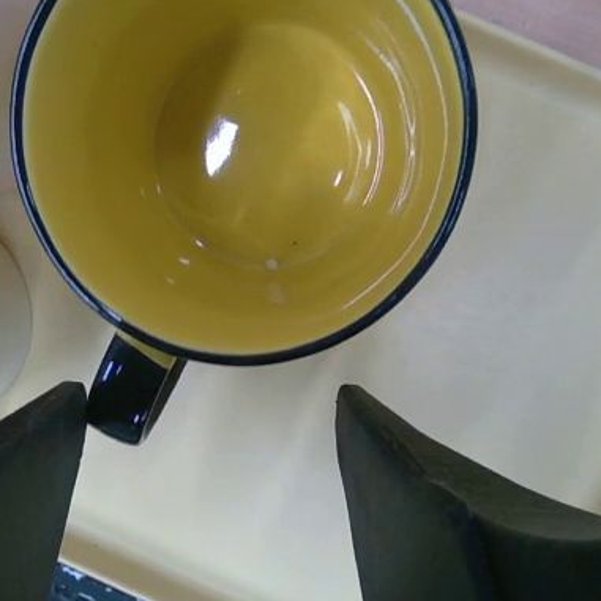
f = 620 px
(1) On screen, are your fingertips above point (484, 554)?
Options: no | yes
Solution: yes
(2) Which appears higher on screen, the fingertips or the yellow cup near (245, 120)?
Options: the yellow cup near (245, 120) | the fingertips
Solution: the yellow cup near (245, 120)
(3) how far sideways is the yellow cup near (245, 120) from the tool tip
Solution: right: 9 mm
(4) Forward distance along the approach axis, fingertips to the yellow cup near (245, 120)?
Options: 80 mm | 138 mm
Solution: 80 mm
